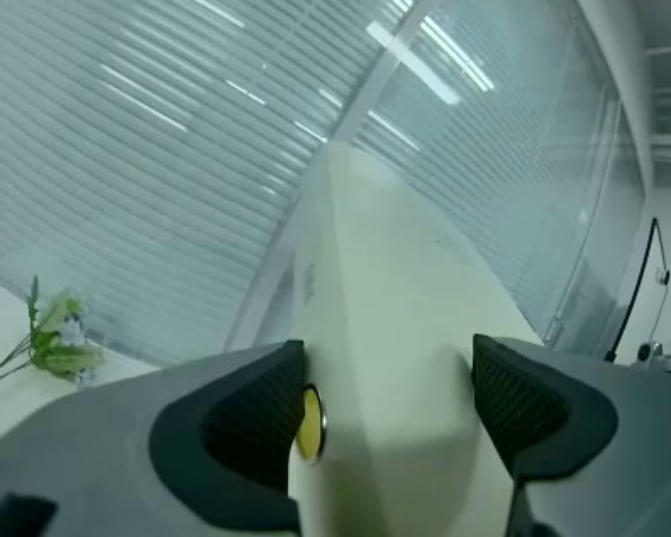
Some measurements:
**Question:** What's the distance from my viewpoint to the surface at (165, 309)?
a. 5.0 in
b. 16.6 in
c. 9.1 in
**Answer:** b. 16.6 in

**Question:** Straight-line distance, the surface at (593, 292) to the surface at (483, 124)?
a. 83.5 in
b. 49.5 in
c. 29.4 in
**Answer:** b. 49.5 in

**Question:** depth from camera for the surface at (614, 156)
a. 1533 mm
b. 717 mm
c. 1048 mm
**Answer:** b. 717 mm

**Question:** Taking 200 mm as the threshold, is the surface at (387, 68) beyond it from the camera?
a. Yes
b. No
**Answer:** a. Yes

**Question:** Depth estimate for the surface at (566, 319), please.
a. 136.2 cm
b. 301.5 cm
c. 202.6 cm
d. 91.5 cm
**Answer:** d. 91.5 cm

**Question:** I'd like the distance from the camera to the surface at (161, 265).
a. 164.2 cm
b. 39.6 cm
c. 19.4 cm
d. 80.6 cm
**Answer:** b. 39.6 cm

